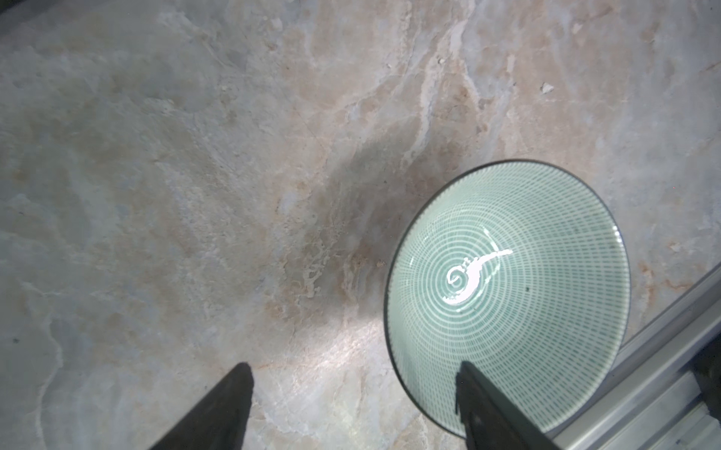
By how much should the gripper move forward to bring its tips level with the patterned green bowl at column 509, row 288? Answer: ~5.3 centimeters.
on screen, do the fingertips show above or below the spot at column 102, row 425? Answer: Above.
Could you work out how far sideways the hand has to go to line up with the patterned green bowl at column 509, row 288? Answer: 8.9 centimeters to the right.
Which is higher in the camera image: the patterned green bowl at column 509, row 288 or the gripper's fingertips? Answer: The patterned green bowl at column 509, row 288.
